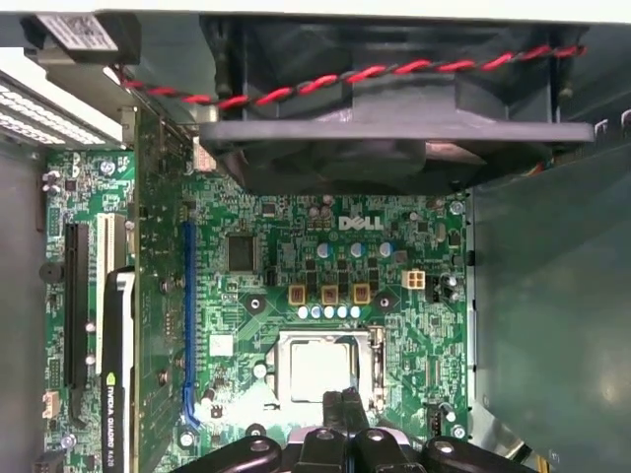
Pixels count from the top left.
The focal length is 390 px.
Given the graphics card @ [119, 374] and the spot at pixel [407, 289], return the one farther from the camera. the spot at pixel [407, 289]
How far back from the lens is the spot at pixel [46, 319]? 8.7 inches
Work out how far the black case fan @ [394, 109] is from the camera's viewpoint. 3.4 inches
